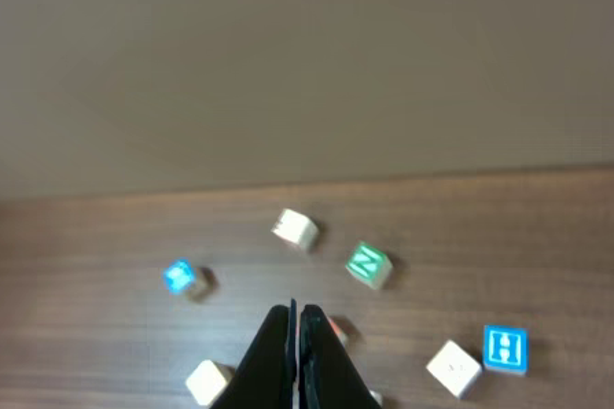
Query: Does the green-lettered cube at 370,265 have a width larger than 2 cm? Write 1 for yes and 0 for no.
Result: 1
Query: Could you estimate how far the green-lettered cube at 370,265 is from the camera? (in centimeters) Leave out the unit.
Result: 41.9
